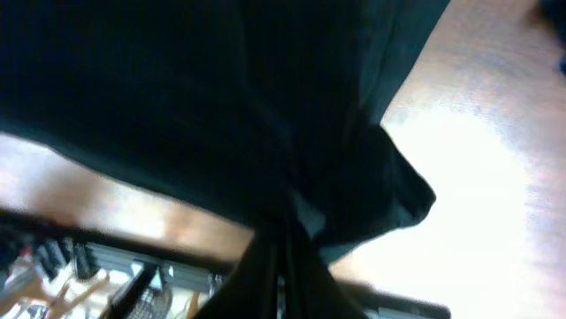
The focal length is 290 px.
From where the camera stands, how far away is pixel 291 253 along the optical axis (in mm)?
68

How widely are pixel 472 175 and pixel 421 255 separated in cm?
12.5

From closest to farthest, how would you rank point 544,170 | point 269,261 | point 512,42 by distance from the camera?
point 269,261
point 512,42
point 544,170

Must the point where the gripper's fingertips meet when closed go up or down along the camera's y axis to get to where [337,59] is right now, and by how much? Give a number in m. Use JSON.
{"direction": "up", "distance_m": 0.119}

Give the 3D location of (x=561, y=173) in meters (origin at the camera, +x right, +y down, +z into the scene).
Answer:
(0.268, 0.014, 0.272)

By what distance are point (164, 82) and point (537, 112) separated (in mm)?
336

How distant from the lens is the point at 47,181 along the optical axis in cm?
42.0

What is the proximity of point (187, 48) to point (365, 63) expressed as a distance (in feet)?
0.524

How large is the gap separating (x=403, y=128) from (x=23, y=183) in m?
0.538

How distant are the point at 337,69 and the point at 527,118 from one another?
0.574 feet

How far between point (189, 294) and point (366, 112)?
0.395 meters

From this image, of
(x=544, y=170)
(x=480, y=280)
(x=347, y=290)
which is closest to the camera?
(x=544, y=170)

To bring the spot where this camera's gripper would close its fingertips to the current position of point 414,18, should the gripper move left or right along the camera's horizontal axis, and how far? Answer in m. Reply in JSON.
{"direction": "right", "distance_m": 0.107}

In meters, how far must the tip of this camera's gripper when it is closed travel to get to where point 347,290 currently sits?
0.371

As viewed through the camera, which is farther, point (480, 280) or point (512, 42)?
point (480, 280)

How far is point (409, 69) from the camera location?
0.250 m

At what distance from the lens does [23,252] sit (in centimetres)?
46.9

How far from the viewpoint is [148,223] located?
1.393ft

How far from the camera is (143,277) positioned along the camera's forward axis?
44.1 cm

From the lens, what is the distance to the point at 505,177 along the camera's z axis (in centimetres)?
28.4

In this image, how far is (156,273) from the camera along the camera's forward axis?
44.4 centimetres

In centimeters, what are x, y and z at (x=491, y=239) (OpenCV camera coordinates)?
(24.1, 9.2, 32.4)

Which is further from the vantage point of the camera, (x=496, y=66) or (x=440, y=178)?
(x=440, y=178)

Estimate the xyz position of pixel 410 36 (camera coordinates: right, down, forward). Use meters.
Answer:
(0.107, -0.100, 0.235)

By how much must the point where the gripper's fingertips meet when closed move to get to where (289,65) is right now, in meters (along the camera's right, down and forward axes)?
(0.008, -0.116, 0.156)

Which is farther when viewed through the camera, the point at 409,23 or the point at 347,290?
the point at 347,290

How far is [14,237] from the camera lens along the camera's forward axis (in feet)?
1.497
